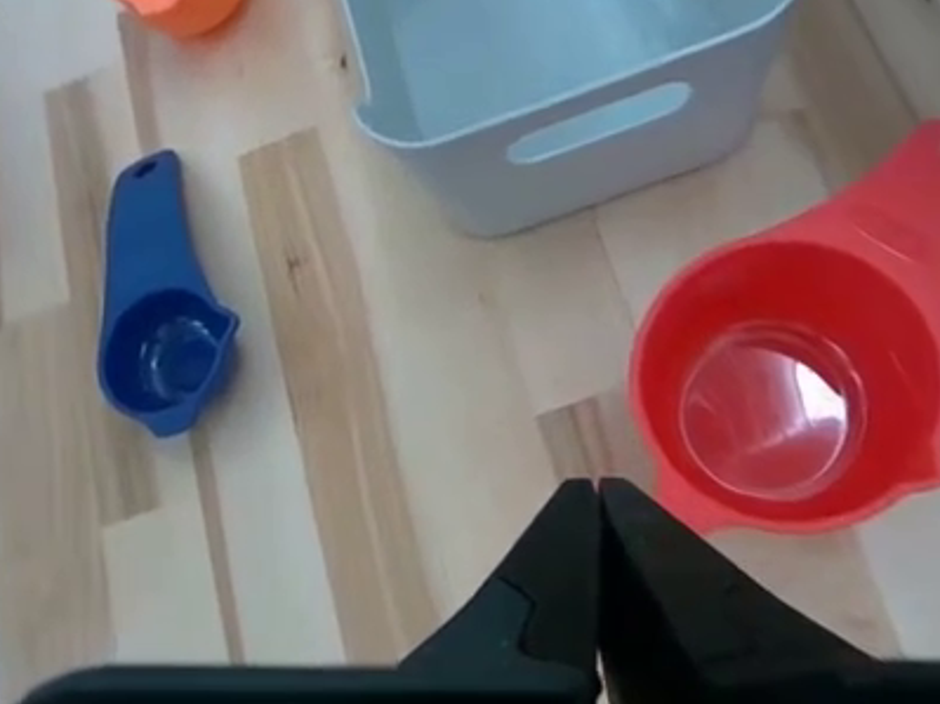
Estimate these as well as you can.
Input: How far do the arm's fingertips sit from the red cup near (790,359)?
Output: approx. 16.7cm
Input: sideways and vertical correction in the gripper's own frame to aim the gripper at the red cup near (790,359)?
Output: right: 7.8cm, down: 2.6cm
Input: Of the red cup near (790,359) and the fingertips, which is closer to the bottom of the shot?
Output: the fingertips
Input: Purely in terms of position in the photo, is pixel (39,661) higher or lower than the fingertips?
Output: lower
